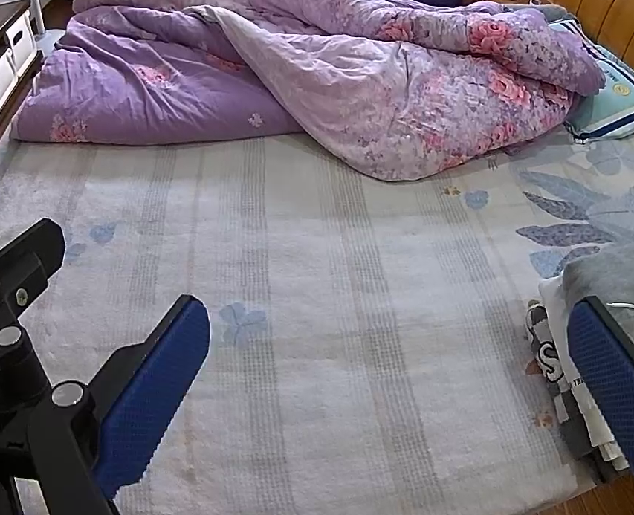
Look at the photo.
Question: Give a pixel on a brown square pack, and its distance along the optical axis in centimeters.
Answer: This image doesn't seem to have a brown square pack in it.

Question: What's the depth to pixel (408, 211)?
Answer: 94.4 cm.

